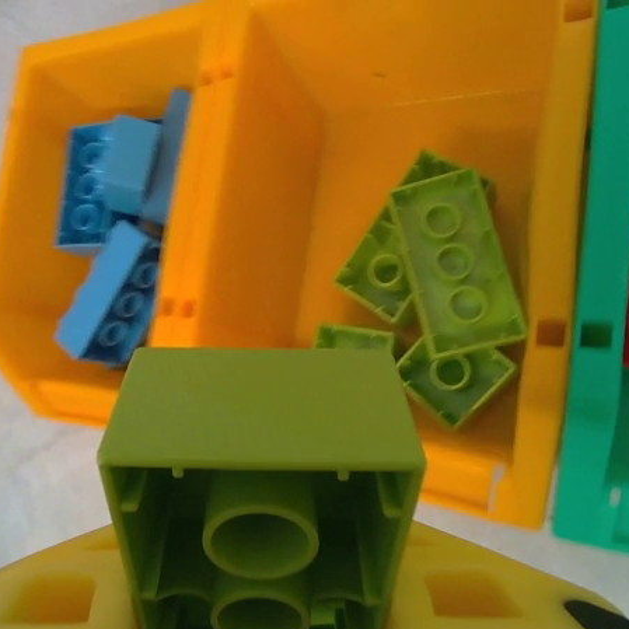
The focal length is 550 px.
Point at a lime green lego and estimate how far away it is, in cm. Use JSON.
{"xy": [261, 580], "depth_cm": 6.6}
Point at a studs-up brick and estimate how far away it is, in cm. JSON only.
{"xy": [105, 322], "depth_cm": 24.9}
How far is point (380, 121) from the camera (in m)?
0.246
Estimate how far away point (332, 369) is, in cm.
6.6
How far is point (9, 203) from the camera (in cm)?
25.7
